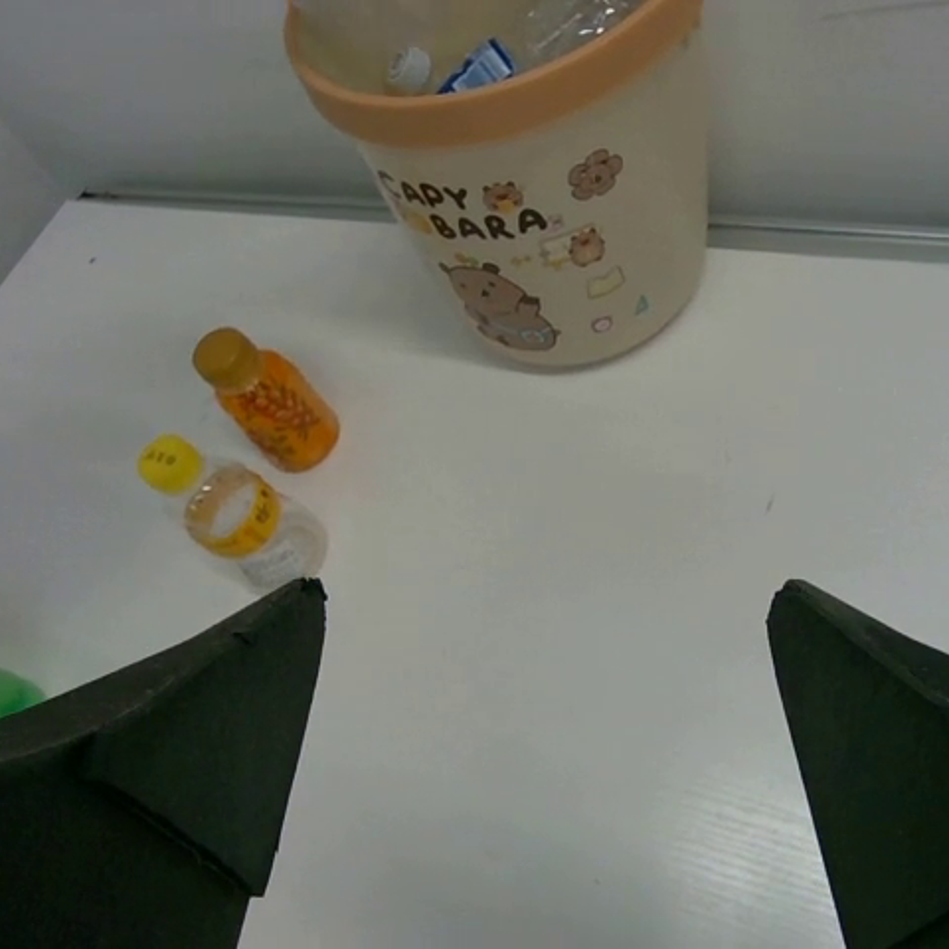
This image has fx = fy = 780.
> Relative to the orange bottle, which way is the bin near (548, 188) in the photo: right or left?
Right
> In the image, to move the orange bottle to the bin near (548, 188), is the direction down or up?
Up
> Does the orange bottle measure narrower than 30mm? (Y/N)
N
